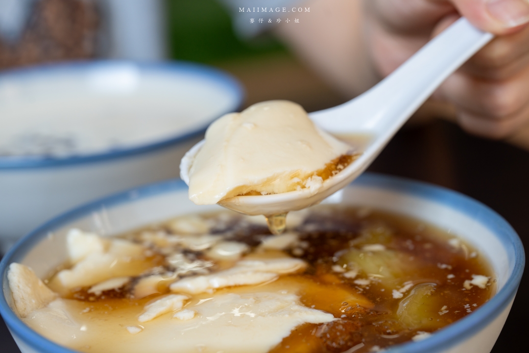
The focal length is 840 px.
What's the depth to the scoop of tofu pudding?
0.240 m
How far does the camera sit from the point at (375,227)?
0.273 m
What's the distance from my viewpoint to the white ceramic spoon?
0.277 m
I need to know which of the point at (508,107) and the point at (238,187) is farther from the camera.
the point at (508,107)
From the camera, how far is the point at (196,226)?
0.281 m
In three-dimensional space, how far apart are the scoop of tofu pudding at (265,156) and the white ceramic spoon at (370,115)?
0.053 m
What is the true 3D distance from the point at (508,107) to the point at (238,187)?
0.127 m
